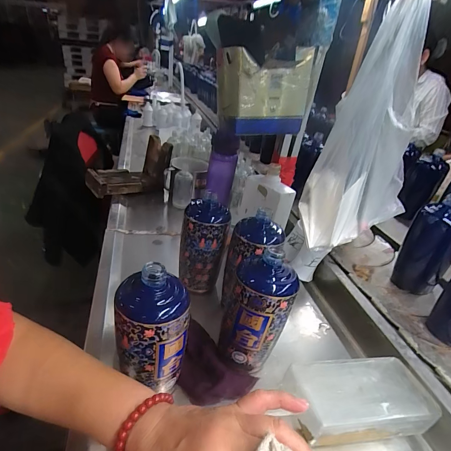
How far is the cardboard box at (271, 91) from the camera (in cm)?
57.9
